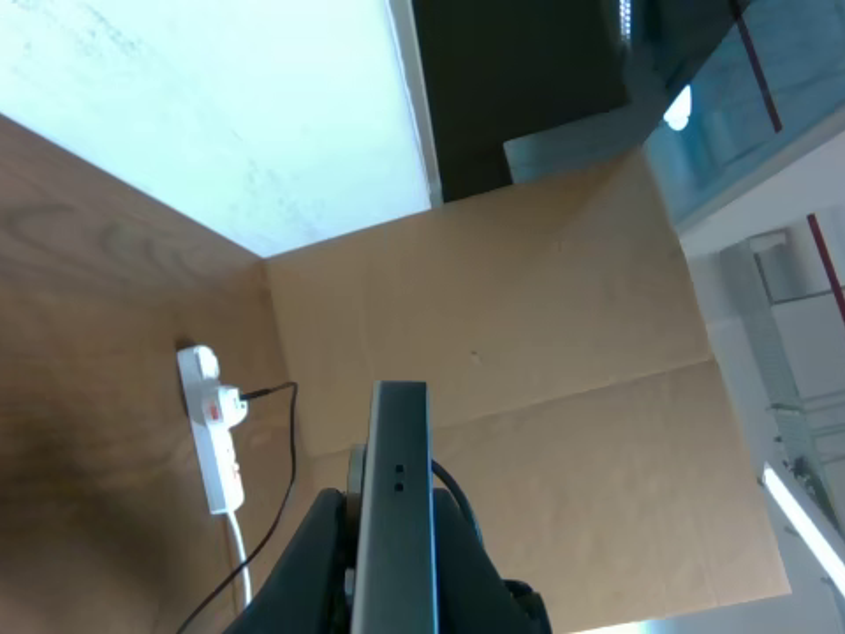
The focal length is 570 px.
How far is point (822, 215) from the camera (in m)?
2.66
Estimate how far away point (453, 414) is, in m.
1.05
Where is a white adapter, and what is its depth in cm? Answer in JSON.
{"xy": [217, 407], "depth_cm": 67.9}
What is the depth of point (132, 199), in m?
0.70
